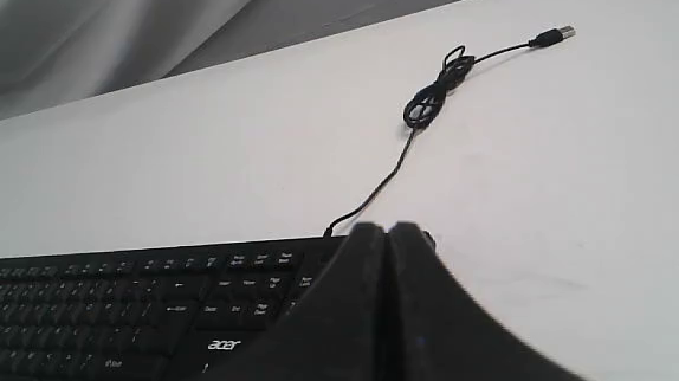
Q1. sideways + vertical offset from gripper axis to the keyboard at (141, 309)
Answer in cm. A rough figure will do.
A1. left by 16, down by 18

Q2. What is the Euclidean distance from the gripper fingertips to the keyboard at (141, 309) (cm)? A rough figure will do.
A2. 33

